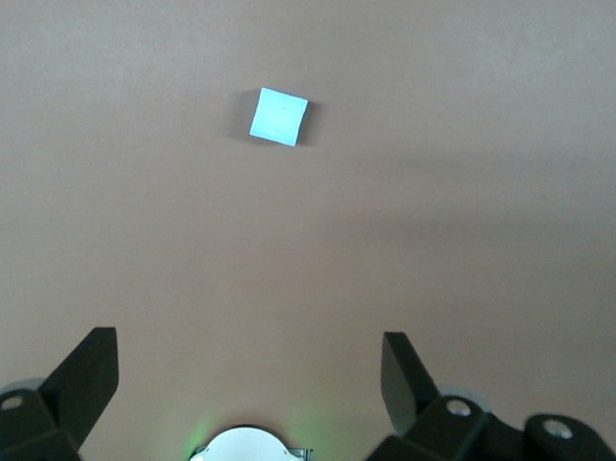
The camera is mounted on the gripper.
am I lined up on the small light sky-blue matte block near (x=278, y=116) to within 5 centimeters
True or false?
False.
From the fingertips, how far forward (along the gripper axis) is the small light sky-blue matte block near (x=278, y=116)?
The gripper's remaining advance to be level with the small light sky-blue matte block near (x=278, y=116) is 40.8 centimeters.
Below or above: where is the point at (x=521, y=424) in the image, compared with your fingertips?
The point at (x=521, y=424) appears below the fingertips in the image.
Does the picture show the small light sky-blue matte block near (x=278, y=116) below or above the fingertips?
The small light sky-blue matte block near (x=278, y=116) appears above the fingertips in the picture.
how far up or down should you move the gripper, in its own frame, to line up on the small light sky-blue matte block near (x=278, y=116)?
For the arm to point straight at the small light sky-blue matte block near (x=278, y=116), its up/down shift in the end effector's frame is 11.6 centimeters up.
